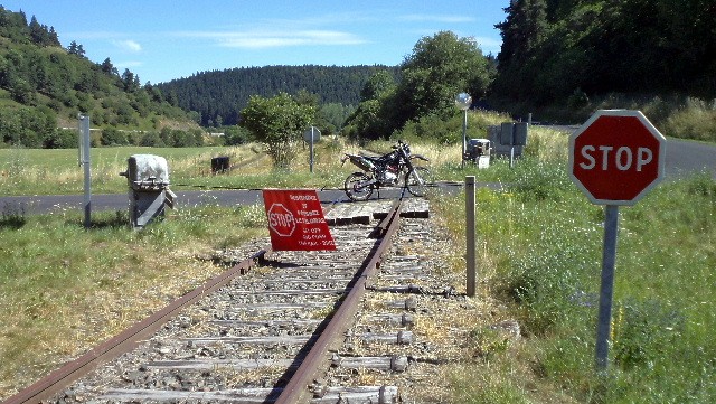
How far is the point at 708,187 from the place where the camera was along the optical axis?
19.4 metres

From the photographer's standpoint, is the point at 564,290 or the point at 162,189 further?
the point at 162,189

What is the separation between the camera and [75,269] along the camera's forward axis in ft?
31.0

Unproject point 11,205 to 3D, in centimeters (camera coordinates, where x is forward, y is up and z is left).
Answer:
(1619, -7, 695)

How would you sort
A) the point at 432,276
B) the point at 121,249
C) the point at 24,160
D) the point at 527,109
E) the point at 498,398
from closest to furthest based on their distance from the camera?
1. the point at 498,398
2. the point at 432,276
3. the point at 121,249
4. the point at 24,160
5. the point at 527,109

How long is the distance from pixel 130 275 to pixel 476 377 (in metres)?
5.39

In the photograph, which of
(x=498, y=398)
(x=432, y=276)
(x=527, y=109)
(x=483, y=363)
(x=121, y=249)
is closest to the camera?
(x=498, y=398)

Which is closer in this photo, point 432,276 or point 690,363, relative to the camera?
point 690,363

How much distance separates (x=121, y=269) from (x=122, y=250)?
0.96 m

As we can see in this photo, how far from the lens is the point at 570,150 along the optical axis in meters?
5.32

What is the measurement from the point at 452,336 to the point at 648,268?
6743mm

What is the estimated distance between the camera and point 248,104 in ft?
131

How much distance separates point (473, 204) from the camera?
8547mm

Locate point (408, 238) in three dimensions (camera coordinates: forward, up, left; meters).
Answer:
(12.14, -0.56, -0.77)

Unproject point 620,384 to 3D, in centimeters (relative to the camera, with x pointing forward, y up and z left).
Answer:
(529, -120, -172)

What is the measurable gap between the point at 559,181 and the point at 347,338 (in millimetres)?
13388

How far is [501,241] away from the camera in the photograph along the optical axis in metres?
11.5

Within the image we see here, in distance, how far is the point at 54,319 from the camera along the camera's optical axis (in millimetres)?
7406

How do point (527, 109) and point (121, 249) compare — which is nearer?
point (121, 249)

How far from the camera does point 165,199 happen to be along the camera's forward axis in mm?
12578

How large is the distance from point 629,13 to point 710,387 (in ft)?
213

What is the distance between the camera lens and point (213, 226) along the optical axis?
1323cm

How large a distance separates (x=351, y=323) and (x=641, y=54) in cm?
5982
